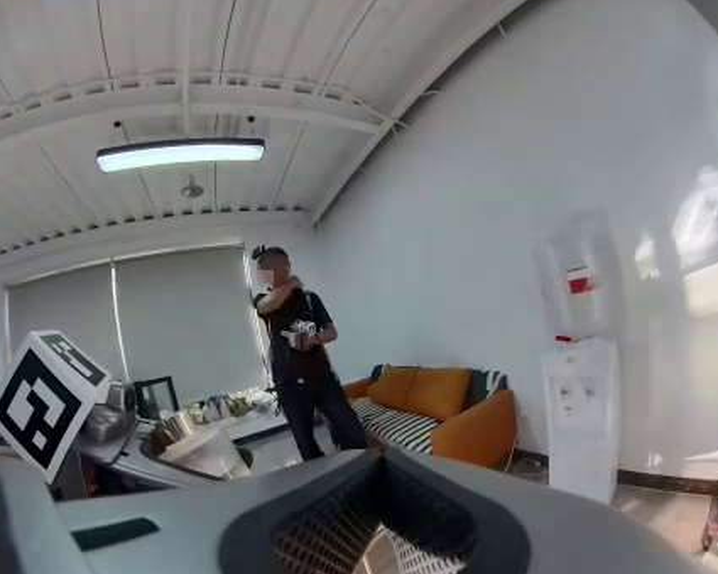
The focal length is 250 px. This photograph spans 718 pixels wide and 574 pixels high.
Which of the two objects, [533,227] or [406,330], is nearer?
[533,227]

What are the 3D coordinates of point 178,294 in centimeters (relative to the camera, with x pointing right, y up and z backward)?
(-222.5, -3.2, -286.5)

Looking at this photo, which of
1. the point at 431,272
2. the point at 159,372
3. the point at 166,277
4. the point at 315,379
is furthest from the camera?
the point at 166,277

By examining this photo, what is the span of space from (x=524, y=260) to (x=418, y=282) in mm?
895

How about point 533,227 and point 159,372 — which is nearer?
point 533,227

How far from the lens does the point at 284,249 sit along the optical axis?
136.26 inches

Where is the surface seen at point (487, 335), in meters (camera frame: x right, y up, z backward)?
(0.818, -0.293, -1.475)

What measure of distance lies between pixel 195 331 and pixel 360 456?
3443 millimetres

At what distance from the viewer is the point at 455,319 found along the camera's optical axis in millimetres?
1705

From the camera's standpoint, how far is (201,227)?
117.98 inches

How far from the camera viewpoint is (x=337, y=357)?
3557 millimetres

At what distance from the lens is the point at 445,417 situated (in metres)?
1.41

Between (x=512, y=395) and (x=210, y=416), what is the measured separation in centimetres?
307.8

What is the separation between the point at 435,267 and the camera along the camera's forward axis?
1.84 metres

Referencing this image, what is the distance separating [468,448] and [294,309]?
132.7cm

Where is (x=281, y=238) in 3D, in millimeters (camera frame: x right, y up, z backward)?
(-1057, 665, -3478)

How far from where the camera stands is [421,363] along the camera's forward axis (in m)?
2.04

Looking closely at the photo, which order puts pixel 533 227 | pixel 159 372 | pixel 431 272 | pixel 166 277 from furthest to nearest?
pixel 166 277, pixel 159 372, pixel 431 272, pixel 533 227

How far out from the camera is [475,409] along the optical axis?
3.934 ft

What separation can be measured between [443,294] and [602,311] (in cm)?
109.0

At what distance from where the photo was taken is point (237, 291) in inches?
125.64

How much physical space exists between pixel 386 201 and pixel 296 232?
66.88 inches
